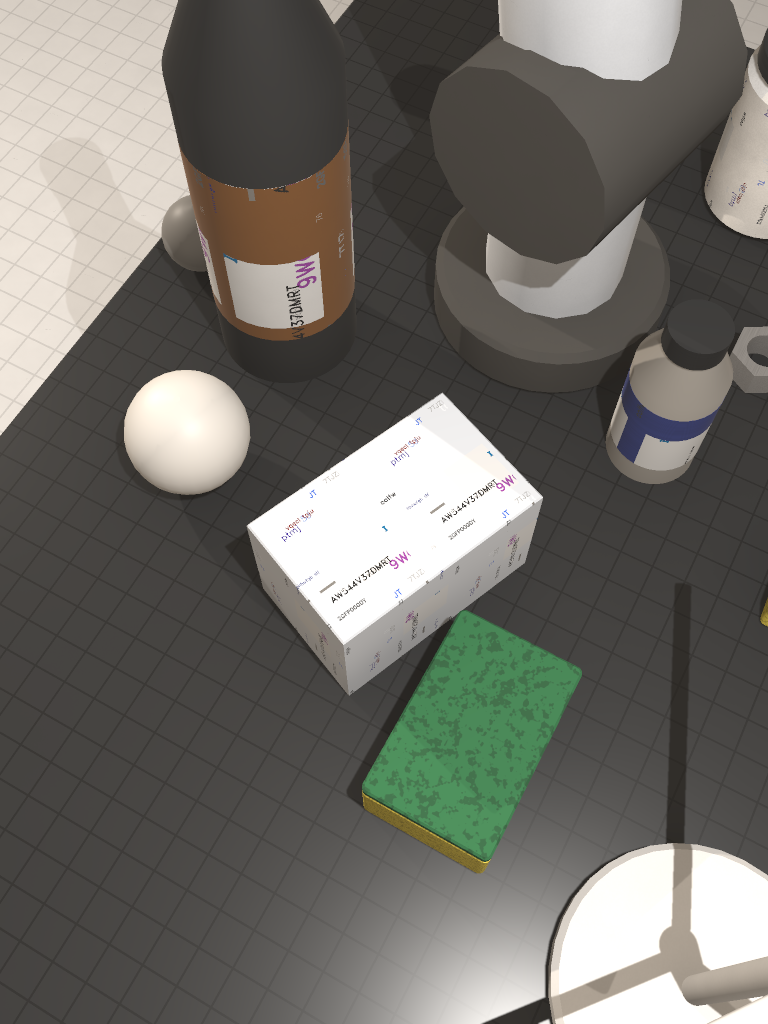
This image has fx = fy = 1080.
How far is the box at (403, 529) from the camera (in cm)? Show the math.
Real size ≈ 12.9 cm
Opposite edges: (287, 618), (502, 455)
Apparent size = sqrt((502 - 287)^2 + (618 - 455)^2) = 270 px
Depth = focal length * real size / apparent size = 1080 * 12.9 / 270 = 51.6 cm
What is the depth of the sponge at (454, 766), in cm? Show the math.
Real size ≈ 9.9 cm
Opposite edges: (417, 838), (520, 638)
Apparent size = sqrt((520 - 417)^2 + (838 - 638)^2) = 225 px
Depth = focal length * real size / apparent size = 1080 * 9.9 / 225 = 47.5 cm
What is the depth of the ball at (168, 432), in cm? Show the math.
Real size ≈ 6.1 cm
Opposite edges: (124, 432), (249, 432)
Apparent size = 249 - 124 = 125 px
Depth = focal length * real size / apparent size = 1080 * 6.1 / 125 = 52.7 cm
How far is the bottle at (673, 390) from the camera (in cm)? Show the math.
Real size ≈ 4.5 cm
Opposite edges: (630, 369), (716, 412)
Apparent size = sqrt((716 - 630)^2 + (412 - 369)^2) = 96 px
Depth = focal length * real size / apparent size = 1080 * 4.5 / 96 = 50.6 cm
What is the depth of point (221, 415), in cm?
52.3
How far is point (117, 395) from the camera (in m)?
0.593
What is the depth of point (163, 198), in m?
1.604
